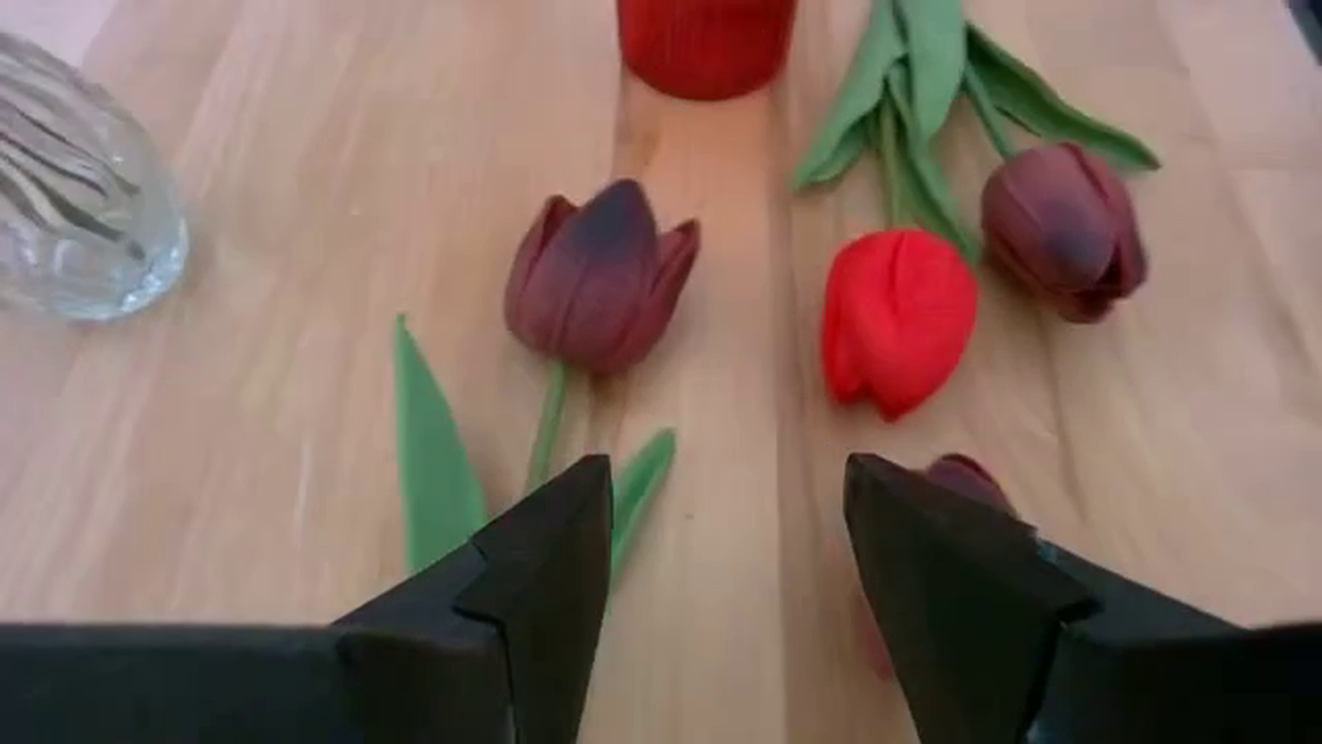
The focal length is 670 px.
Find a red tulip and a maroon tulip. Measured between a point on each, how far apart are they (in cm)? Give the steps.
Red tulip: pixel (897, 317), depth ≈ 15.2 cm
Maroon tulip: pixel (602, 273), depth ≈ 15.6 cm
Difference in the image plane ≈ 6.8 cm
Depth difference = 15.6 − 15.2 = 0.4 cm
Total distance = √(difference in the image plane² + depth difference²) = √(6.8² + 0.4²) = 6.8 cm
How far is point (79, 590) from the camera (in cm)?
15.4
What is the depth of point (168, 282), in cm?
18.8
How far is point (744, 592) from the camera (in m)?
0.15
